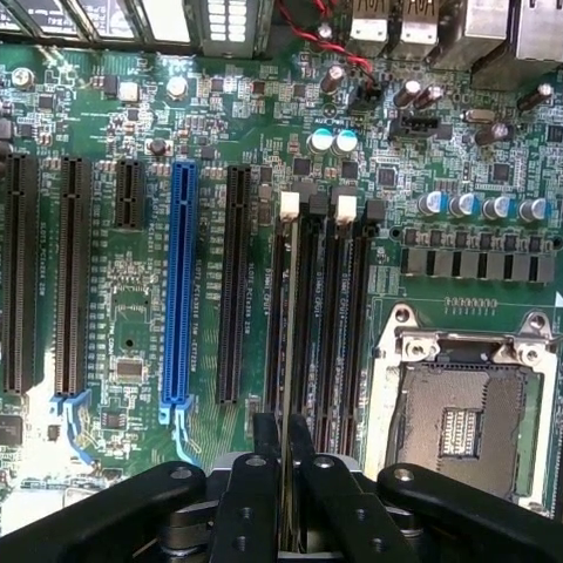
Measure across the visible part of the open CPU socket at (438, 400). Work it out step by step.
True size ≈ 7.8 cm
Edges: (371, 394), (553, 412)
Apparent size = √((553 - 371)² + (412 - 394)²) = 183 px
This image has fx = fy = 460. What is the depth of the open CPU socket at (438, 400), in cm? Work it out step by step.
Distance = focal length × true size / apparent size = 460 × 7.8 / 183 = 19.6 cm
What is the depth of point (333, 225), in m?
0.177
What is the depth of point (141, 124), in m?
0.177
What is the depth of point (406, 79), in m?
0.178
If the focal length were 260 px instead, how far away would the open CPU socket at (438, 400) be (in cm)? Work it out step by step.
Distance = focal length × true size / apparent size = 260 × 7.8 / 183 = 11.1 cm
